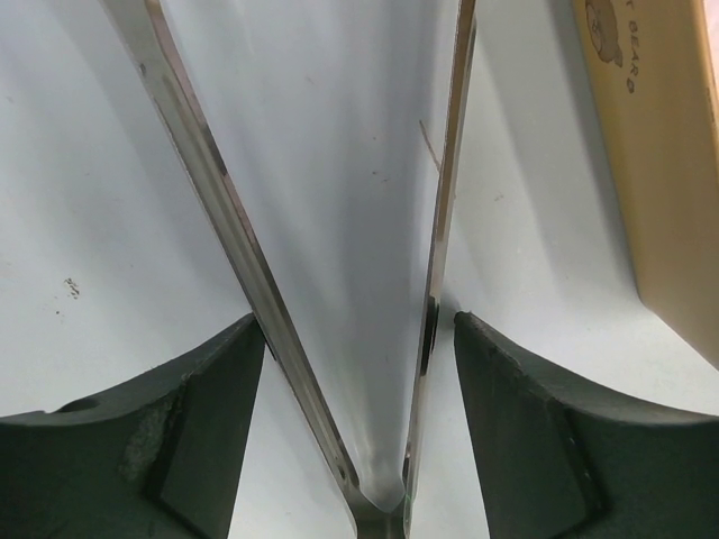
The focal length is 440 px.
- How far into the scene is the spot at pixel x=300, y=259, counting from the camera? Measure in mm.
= 150
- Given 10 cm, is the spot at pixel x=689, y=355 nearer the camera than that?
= Nope
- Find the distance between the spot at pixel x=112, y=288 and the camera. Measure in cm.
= 16.2
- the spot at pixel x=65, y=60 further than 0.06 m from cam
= Yep
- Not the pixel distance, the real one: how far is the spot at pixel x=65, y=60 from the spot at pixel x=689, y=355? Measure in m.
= 0.224
